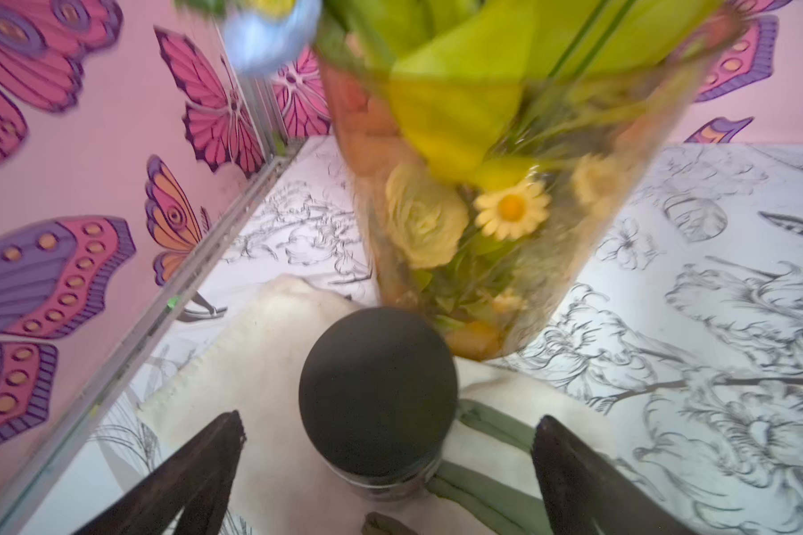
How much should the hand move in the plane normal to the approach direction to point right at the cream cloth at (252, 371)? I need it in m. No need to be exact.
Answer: left by 0.09 metres, then down by 0.07 metres
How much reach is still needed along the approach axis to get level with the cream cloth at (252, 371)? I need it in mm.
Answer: 91 millimetres
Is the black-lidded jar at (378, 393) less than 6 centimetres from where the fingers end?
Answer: yep
